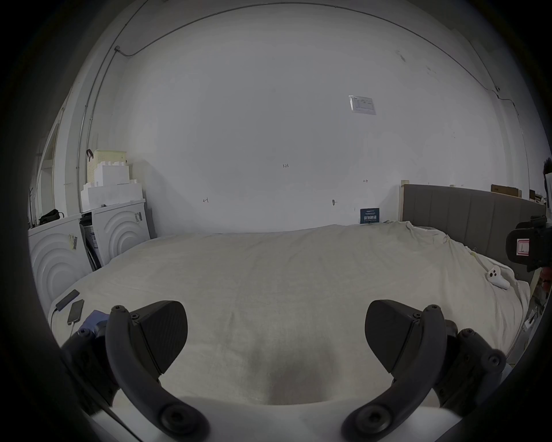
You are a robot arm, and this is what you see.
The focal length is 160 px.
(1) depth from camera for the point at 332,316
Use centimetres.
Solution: 34.5 centimetres.
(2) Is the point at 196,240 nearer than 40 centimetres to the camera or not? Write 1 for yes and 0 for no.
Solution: 0
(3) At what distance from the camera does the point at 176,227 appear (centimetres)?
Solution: 127.4 centimetres.
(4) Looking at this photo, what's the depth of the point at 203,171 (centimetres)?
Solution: 116.3 centimetres.
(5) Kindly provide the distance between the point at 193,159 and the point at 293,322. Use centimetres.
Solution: 130.5 centimetres.
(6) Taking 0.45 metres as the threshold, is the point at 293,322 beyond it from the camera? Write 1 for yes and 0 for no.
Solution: 0
